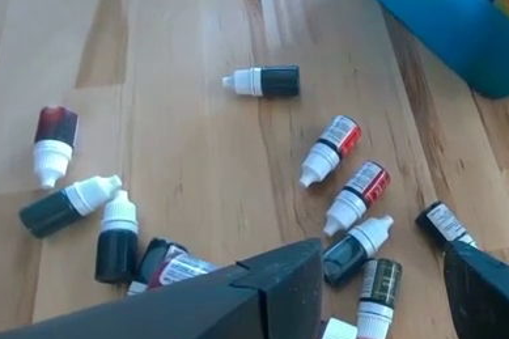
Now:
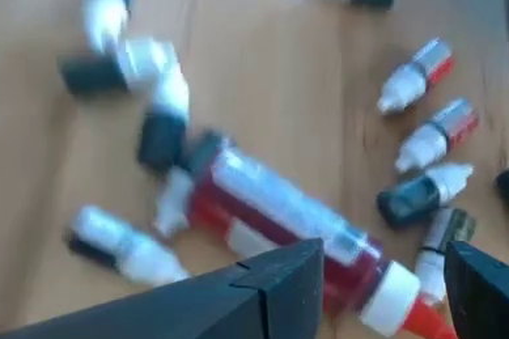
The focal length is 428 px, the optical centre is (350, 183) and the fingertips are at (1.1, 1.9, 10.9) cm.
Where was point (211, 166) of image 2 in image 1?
[158, 272]
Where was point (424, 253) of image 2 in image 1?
[361, 303]
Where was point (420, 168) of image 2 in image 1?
[345, 229]
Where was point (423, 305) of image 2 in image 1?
out of view
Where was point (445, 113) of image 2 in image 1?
[357, 177]
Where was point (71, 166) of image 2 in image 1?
[42, 300]
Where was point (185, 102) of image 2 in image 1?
[132, 219]
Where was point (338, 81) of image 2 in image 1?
[265, 169]
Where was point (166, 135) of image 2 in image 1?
[119, 252]
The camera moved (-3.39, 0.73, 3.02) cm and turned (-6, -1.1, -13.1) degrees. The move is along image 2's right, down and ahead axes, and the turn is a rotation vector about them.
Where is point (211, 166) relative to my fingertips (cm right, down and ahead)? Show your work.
Same point in image 1: (158, 272)
Lens distortion: small
With the camera's turn undone = (158, 272) rotated by (6, 1.1, 13.1) degrees = (160, 182)
Disparity in x = 160 - 211 = -51 px
Pixels from centre = 160 - 350 = -190 px
Depth = (focal length × move right - pixels from centre × move ahead) / disparity = (428 × (-3.39) - (-190) × 3.02) / (-51) = (-1450.92 - (-573.8)) / (-51) = -877.12 / (-51) = 17.2 cm
Right of the camera = (x - centre x) × depth / focal length = (211 - 350) × 17.2 / 428 = -5.6 cm
Down from the camera = (y - centre y) × depth / focal length = (166 - 183) × 17.2 / 428 = -0.7 cm
Offset = (right, down, depth) - fingertips = (-5.6, -0.7, 17.2) - (1.1, 1.9, 10.9) = (-6.7, -2.6, 6.3) cm
Is that point where the fingertips would close? no
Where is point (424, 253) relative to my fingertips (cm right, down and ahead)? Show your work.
Same point in image 1: (361, 303)
Lens distortion: small
With the camera's turn undone = (361, 303) rotated by (6, 1.1, 13.1) degrees = (347, 257)
Disparity in x = 347 - 424 = -77 px
Pixels from centre = 347 - 350 = -3 px
Depth = (focal length × move right - pixels from centre × move ahead) / disparity = (428 × (-3.39) - (-3) × 3.02) / (-77) = (-1450.92 - (-9.06)) / (-77) = -1441.86 / (-77) = 18.7 cm
Right of the camera = (x - centre x) × depth / focal length = (424 - 350) × 18.7 / 428 = 3.2 cm
Down from the camera = (y - centre y) × depth / focal length = (253 - 183) × 18.7 / 428 = 3.1 cm
Offset = (right, down, depth) - fingertips = (3.2, 3.1, 18.7) - (1.1, 1.9, 10.9) = (2.1, 1.2, 7.8) cm
Is that point where the fingertips would close? no
